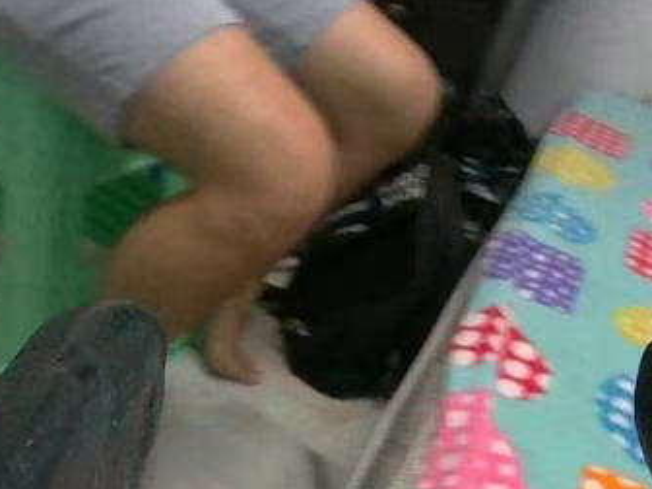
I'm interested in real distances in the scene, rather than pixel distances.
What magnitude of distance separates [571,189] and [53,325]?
1076 mm

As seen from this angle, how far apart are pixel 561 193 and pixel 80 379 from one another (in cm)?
105.7

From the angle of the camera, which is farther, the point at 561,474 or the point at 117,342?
the point at 561,474

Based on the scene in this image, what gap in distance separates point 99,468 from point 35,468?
0.046ft

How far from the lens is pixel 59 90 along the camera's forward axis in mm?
697

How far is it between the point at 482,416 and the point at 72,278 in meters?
0.487

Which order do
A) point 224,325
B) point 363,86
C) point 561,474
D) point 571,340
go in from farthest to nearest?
point 224,325 → point 363,86 → point 571,340 → point 561,474

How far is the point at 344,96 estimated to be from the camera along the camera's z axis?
2.929ft

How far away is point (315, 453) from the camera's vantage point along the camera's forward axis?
109.8 centimetres

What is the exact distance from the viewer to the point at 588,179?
113.9 cm

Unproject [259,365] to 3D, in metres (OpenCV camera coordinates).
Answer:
(-0.102, 0.189, 1.212)

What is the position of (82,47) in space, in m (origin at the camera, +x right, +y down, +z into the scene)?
(-0.196, -0.158, 0.658)

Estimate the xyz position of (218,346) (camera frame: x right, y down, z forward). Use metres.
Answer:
(-0.153, 0.148, 1.132)

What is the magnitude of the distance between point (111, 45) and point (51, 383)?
62.1 cm

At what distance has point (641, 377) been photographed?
0.101 m

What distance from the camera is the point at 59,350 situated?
0.082m

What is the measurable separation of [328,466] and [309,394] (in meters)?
0.136

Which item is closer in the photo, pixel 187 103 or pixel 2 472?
pixel 2 472

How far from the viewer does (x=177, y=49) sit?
0.656 m

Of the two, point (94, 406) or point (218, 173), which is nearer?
point (94, 406)

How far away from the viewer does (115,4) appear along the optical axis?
0.657 m

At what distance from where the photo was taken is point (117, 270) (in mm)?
737

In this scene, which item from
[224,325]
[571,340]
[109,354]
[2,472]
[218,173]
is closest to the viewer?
[2,472]
